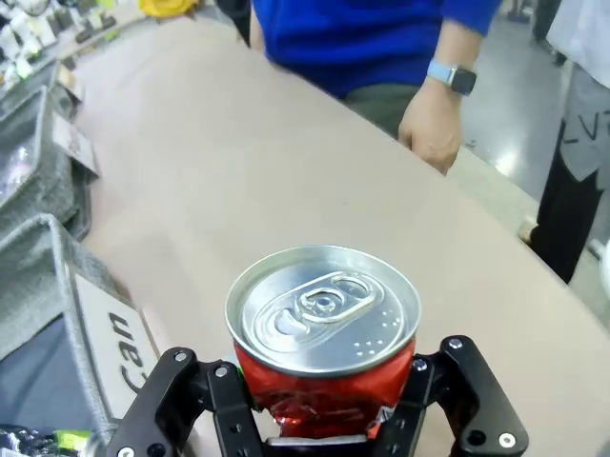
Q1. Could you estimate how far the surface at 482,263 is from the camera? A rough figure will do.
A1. Somewhere near 243 mm.

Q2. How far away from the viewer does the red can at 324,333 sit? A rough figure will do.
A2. Roughly 97 mm.

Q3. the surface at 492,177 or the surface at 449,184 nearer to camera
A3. The surface at 449,184 is the nearer one.

